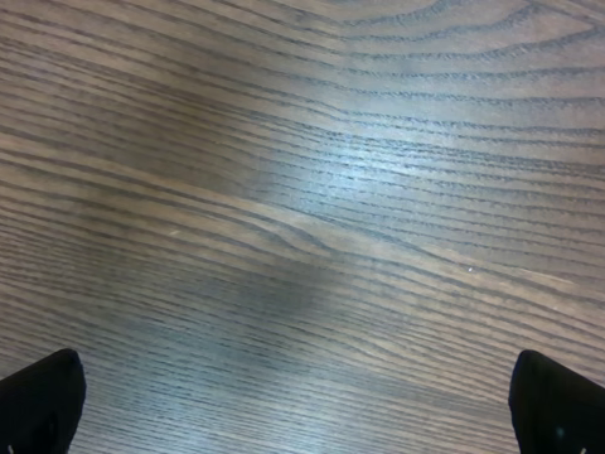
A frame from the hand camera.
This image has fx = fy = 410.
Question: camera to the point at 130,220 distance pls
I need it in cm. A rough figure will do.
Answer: approx. 19 cm

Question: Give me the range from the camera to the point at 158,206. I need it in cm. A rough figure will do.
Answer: approx. 19 cm

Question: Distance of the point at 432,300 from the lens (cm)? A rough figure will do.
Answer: approx. 21 cm

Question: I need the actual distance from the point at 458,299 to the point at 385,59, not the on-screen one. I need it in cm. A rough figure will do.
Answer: approx. 12 cm

